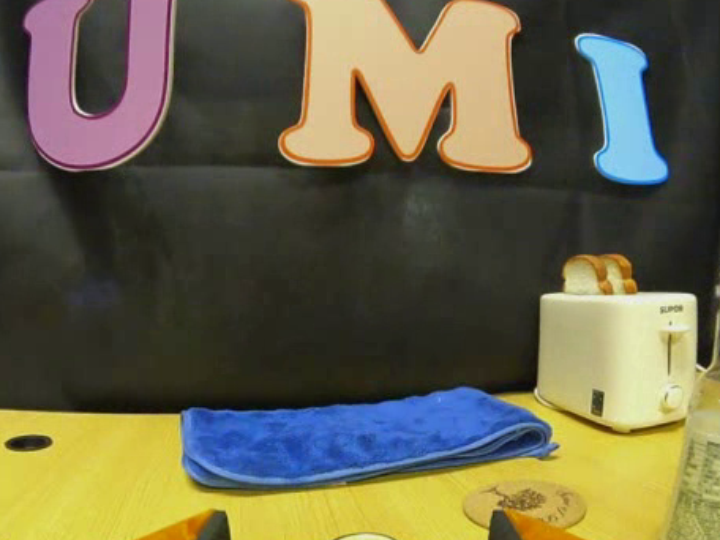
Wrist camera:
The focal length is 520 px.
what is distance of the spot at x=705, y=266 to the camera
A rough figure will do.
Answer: 27 inches
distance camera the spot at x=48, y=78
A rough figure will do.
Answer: 21 inches
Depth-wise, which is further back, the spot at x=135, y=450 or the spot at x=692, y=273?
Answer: the spot at x=692, y=273
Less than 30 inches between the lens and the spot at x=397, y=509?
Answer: yes
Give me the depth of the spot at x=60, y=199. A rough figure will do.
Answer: 22 inches
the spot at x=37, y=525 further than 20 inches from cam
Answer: no
